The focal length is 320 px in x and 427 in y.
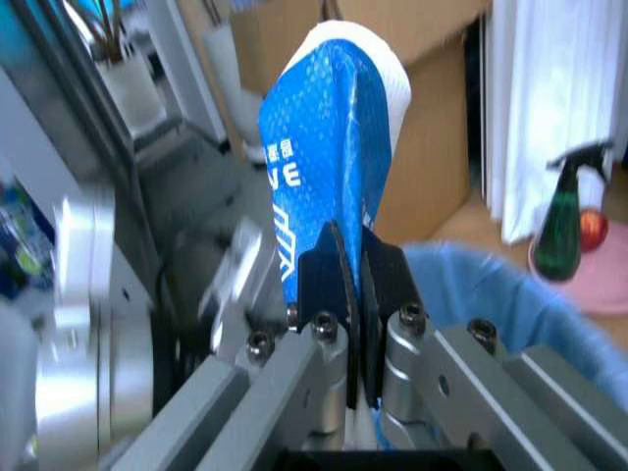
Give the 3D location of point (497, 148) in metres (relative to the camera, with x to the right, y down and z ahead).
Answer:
(0.453, -0.160, 0.745)

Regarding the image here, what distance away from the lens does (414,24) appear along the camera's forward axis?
602 mm

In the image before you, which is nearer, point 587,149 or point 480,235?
point 587,149

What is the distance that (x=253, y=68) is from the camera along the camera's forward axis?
89.7 cm

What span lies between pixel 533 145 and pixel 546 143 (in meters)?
0.02

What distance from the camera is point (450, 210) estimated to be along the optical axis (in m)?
0.90

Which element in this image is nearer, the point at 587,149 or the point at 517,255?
the point at 587,149

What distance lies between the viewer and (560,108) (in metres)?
0.62

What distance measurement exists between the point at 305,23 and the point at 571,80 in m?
0.53

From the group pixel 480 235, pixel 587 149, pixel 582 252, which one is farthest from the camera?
pixel 480 235

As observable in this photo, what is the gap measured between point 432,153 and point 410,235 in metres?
0.17

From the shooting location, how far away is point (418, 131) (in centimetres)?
75.7

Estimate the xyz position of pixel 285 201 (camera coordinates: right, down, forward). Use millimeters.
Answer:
(-11, -12, 141)

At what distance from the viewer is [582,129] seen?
0.62 m

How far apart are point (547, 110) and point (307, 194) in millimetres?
722

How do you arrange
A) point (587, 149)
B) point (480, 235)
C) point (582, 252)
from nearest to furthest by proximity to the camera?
point (587, 149), point (582, 252), point (480, 235)

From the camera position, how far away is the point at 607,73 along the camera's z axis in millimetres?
571

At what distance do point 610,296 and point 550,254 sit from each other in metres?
0.11

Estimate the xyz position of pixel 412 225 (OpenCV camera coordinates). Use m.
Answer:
(0.279, -0.024, 0.841)

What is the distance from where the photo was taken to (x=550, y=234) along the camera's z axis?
63.4 cm

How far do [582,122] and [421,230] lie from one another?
0.38m

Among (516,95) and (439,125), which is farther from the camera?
(439,125)

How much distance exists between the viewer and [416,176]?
2.615 ft
